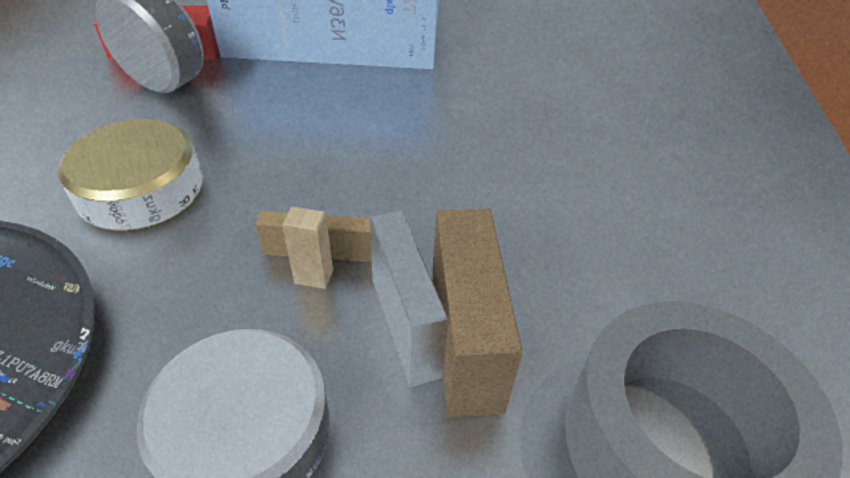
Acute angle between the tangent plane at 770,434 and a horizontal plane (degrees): 90
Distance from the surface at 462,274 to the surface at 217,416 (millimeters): 132
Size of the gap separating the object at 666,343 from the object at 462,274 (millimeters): 31
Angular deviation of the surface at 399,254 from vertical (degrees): 90
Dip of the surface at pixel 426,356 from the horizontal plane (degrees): 90
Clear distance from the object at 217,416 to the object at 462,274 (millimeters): 60
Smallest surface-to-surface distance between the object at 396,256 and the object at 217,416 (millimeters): 44
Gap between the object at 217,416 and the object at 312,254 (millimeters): 55
